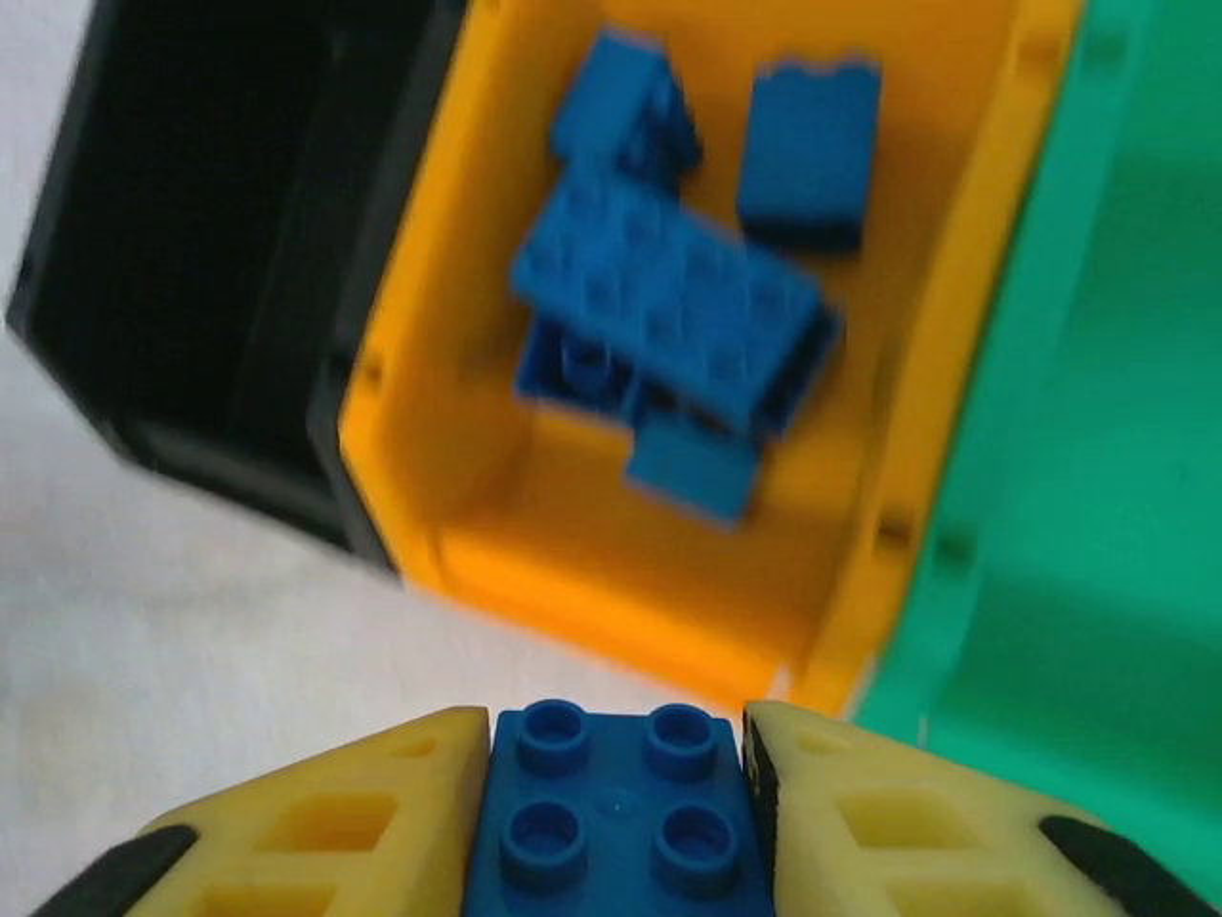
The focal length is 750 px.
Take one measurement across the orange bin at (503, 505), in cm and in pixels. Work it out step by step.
True size ≈ 12.0 cm
Edge pixels: (408, 203), (966, 371)
Apparent size = √((966 − 408)² + (371 − 203)²) = 583 px
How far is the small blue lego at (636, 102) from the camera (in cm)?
18.8
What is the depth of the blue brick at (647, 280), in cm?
17.1
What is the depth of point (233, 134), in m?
0.246
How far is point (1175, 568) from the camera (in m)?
0.181
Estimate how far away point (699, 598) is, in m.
0.189
